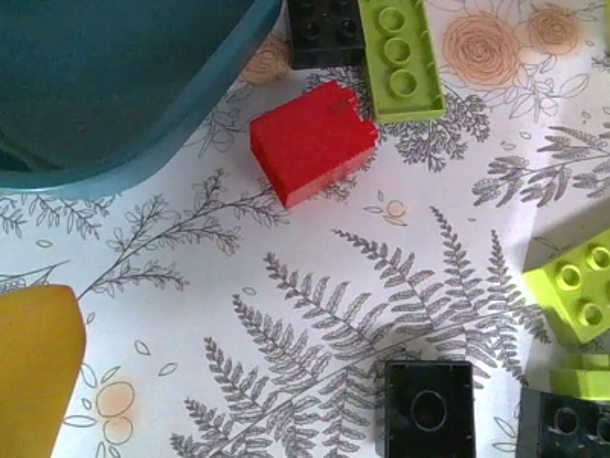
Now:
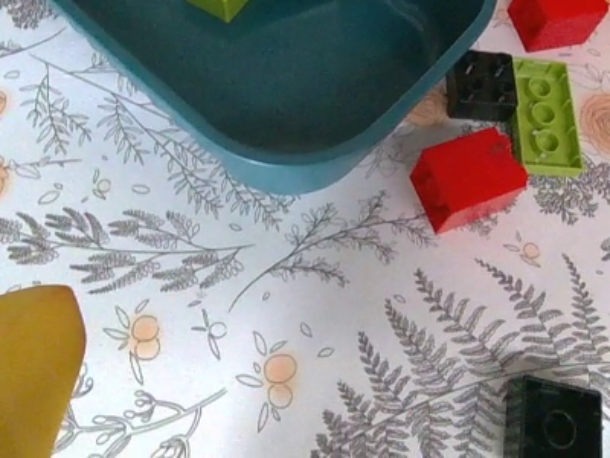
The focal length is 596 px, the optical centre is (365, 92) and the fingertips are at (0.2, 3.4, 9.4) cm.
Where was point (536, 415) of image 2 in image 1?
[403, 400]
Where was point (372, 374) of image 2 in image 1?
[225, 383]
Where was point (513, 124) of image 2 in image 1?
[364, 68]
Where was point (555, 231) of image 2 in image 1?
[422, 182]
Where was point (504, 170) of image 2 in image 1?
[350, 130]
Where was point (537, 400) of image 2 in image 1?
[403, 384]
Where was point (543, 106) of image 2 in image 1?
[397, 41]
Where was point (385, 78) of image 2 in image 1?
[202, 38]
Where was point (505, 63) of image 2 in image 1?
out of view
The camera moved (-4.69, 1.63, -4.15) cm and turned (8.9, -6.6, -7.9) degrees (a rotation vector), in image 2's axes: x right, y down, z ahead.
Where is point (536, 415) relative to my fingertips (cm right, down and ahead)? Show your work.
In image 1: (403, 400)
Lens distortion: small
Corrected for the turn = (403, 400) rotated by (-8.9, 6.6, 7.9) degrees = (425, 540)
Disparity in y = 540 − 415 = 125 px
Pixels from centre = 540 − 92 = 448 px
Depth = (focal length × move down − pixels from centre × move ahead) / disparity = (596 × 1.63 − 448 × (-4.15)) / 125 = (971.48 − (-1859.2)) / 125 = 2830.68 / 125 = 22.6 cm
Right of the camera ≈ 6.6 cm
Down from the camera ≈ 12.4 cm
Offset = (right, down, depth) − fingertips = (6.6, 12.4, 22.6) − (0.2, 3.4, 9.4) = (6.4, 9.0, 13.2) cm
Would closing now pinch that exact spot? no
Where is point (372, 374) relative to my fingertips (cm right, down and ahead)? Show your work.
In image 1: (225, 383)
Lens distortion: small
Corrected for the turn = (225, 383) rotated by (-8.9, 6.6, 7.9) degrees = (239, 479)
Disparity in x = 239 − 372 = -133 px
Pixels from centre = 239 − 365 = -126 px
Depth = (focal length × move right − pixels from centre × move ahead) / disparity = (596 × (-4.69) − (-126) × (-4.15)) / (-133) = (-2795.24 − 522.9) / (-133) = -3318.14 / (-133) = 24.9 cm
Right of the camera = (x − centre x) × depth / focal length = (372 − 365) × 24.9 / 596 = 0.3 cm
Down from the camera = (y − centre y) × depth / focal length = (374 − 92) × 24.9 / 596 = 11.8 cm
Offset = (right, down, depth) − fingertips = (0.3, 11.8, 24.9) − (0.2, 3.4, 9.4) = (0.1, 8.4, 15.5) cm
Would closing now pinch that exact spot? no
